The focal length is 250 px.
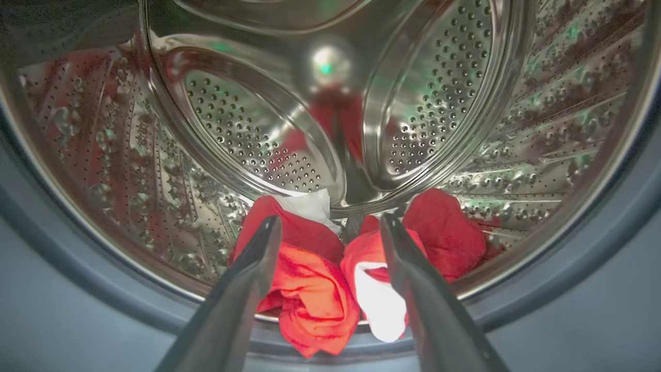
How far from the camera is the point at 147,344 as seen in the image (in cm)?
16.2

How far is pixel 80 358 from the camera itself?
13.4 cm

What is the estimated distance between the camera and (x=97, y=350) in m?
0.143

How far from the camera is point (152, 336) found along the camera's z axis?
164 millimetres

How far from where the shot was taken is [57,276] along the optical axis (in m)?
0.146

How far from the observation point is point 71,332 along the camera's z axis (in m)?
0.137
